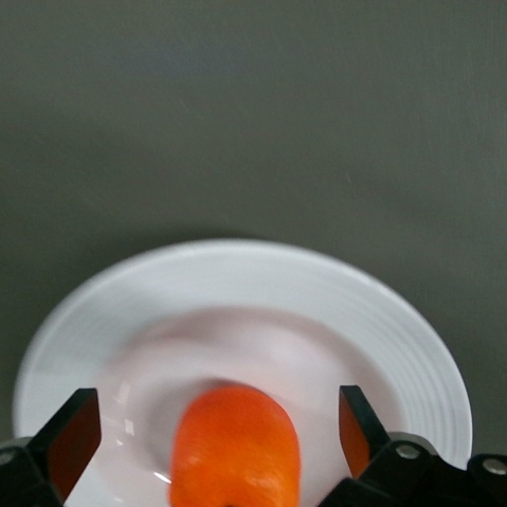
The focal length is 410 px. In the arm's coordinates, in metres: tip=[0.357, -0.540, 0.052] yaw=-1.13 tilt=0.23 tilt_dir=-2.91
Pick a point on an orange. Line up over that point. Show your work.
Orange: pixel (234, 445)
Where the gripper would land: (229, 357)
Gap right in the image: about 0.004 m
Gap up in the image: about -0.014 m
Image right, in the arm's axes = (cos(yaw), sin(yaw)) = (cos(-1.13), sin(-1.13)) = (0.427, -0.904)
Image up, in the arm's axes = (-sin(yaw), cos(yaw)) = (0.904, 0.427)
Move = gap right * image right + gap up * image up = 0.004 * (0.427, -0.904) + (-0.014) * (0.904, 0.427) = (-0.011, -0.010) m
New position = tip + move = (0.357, -0.540) + (-0.011, -0.010) = (0.346, -0.550) m
Distance to move = sqrt((-0.011)^2 + (-0.010)^2) = 0.015 m
Lined up before moving (within 0.02 m)? 0.015 < 0.02, so yes
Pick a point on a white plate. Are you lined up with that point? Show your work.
White plate: pixel (254, 286)
Where the gripper would land: (229, 357)
Gap right in the image: about 0.013 m
Gap up in the image: about 0.044 m
Image right, in the arm's axes = (cos(yaw), sin(yaw)) = (cos(-1.13), sin(-1.13)) = (0.427, -0.904)
Image up, in the arm's axes = (-sin(yaw), cos(yaw)) = (0.904, 0.427)
Move = gap right * image right + gap up * image up = 0.013 * (0.427, -0.904) + 0.044 * (0.904, 0.427) = (0.045, 0.007) m
New position = tip + move = (0.357, -0.540) + (0.045, 0.007) = (0.402, -0.533) m
Distance to move = sqrt(0.045^2 + 0.007^2) = 0.046 m
Lined up (within 0.02 m)? 0.046 >= 0.02, so no
